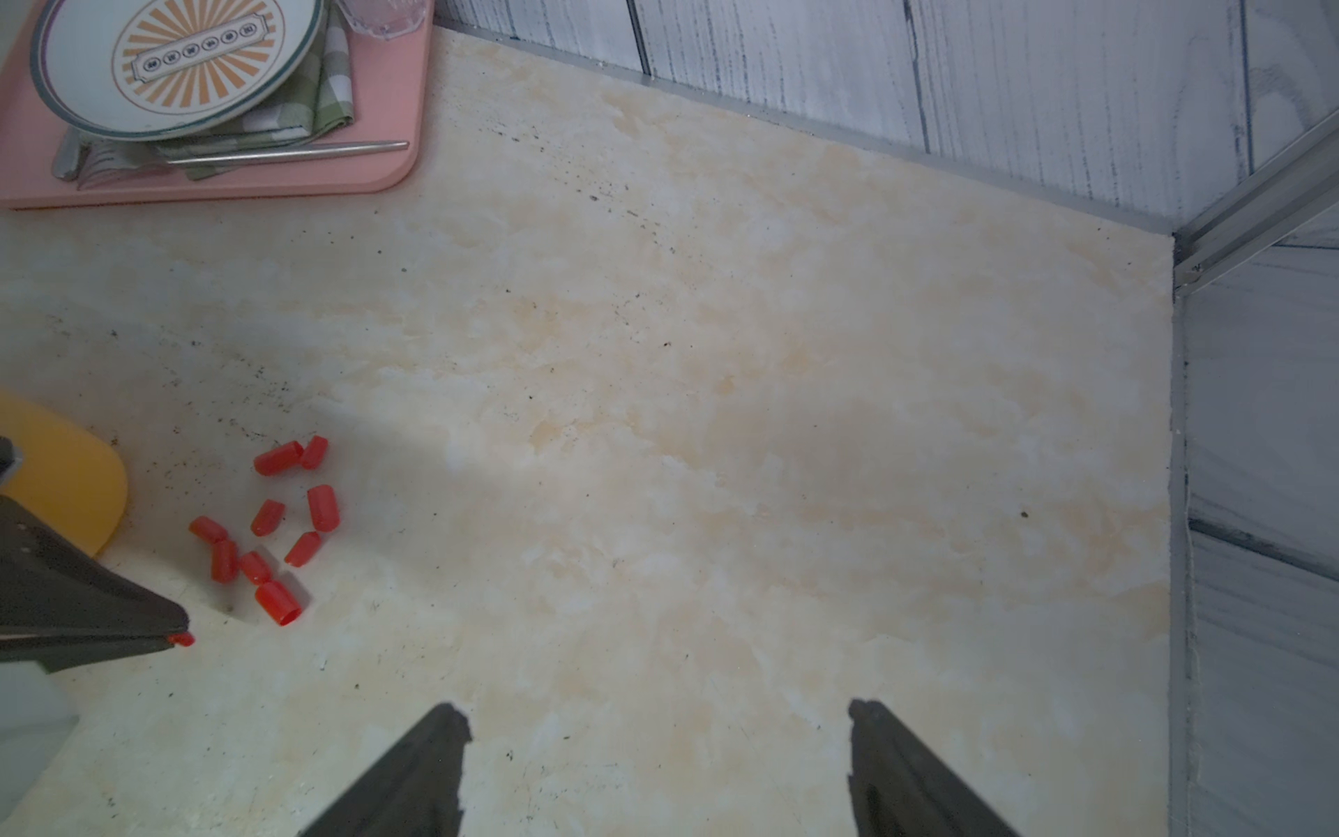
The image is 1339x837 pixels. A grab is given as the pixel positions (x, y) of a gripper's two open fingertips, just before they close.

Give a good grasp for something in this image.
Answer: [[298, 522], [358, 498]]

